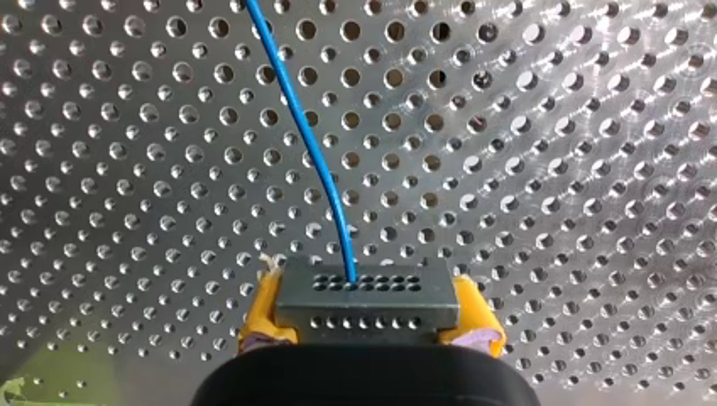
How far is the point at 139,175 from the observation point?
268 mm

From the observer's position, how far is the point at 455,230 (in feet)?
0.87

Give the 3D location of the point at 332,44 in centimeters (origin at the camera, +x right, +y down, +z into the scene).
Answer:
(-1.3, -7.8, 23.1)

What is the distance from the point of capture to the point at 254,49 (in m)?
0.23

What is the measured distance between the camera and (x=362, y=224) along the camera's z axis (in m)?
0.27

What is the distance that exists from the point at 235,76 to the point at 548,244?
0.18 metres

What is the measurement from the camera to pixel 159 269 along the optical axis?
0.30 metres

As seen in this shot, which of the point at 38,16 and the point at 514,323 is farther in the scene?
the point at 514,323

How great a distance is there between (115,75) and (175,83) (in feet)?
0.10

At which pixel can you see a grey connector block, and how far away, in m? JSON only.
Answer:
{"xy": [364, 298], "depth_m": 0.125}

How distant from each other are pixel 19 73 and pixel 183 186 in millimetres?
94

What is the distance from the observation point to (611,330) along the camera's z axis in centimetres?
28.2

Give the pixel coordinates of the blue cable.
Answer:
[308, 144]

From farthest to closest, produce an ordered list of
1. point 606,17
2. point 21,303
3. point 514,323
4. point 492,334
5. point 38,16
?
point 21,303, point 514,323, point 38,16, point 606,17, point 492,334

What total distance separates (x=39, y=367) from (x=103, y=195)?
14.3cm

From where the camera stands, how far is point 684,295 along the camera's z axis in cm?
26.9

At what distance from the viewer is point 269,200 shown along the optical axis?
0.27m

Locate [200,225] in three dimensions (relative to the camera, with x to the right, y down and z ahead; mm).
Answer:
(-88, 5, 279)

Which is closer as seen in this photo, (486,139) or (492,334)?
(492,334)
